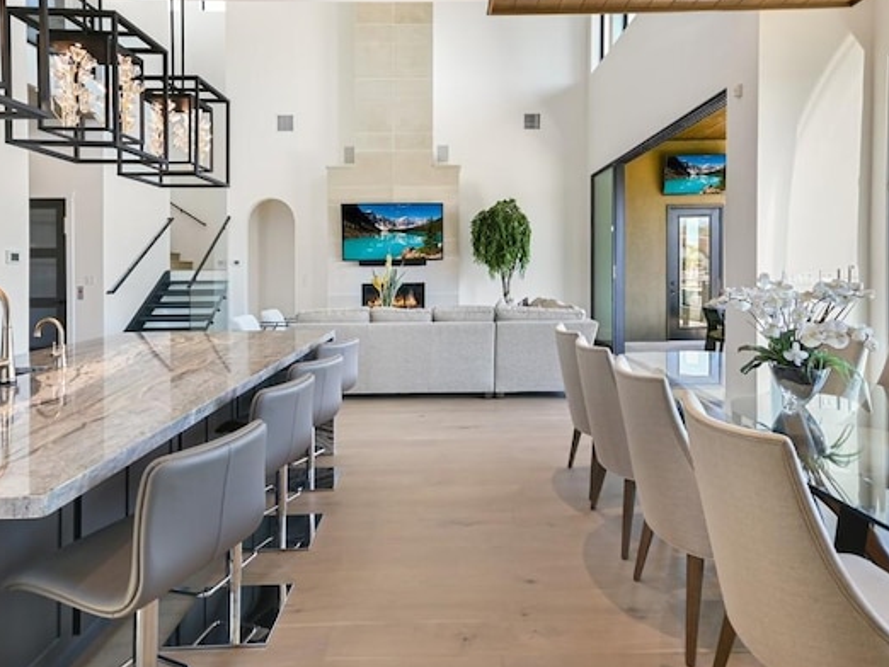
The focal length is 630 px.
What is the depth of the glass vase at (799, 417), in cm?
231.2
